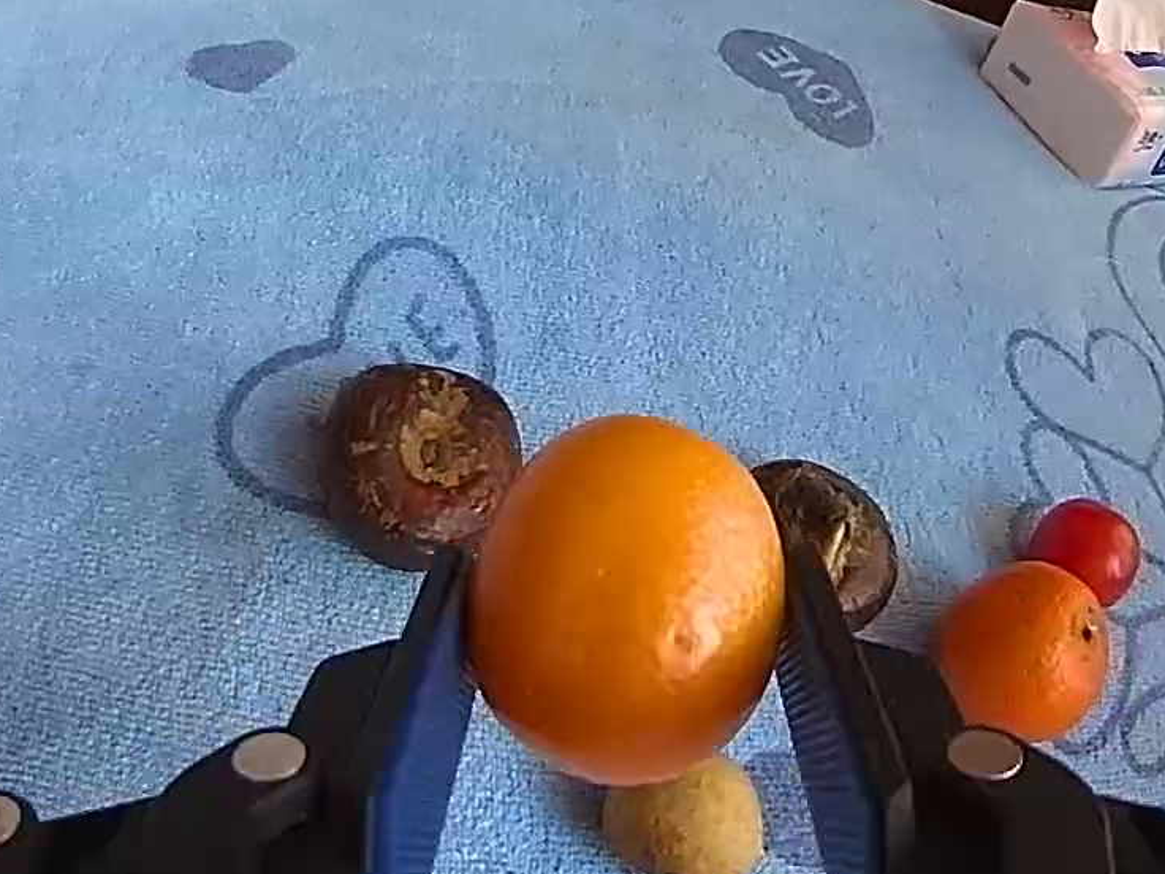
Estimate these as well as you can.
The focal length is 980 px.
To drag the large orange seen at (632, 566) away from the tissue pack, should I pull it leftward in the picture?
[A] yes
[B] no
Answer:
A
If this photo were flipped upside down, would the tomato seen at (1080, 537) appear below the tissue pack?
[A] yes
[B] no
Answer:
B
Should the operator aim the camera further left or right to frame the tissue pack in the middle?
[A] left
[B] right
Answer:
B
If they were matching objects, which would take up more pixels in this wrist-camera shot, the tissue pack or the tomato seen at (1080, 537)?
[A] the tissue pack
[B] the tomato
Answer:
B
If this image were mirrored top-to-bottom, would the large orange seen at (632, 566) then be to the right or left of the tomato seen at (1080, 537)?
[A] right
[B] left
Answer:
B
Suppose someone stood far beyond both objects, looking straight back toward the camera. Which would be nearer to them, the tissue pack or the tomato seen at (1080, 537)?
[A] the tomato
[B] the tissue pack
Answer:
B
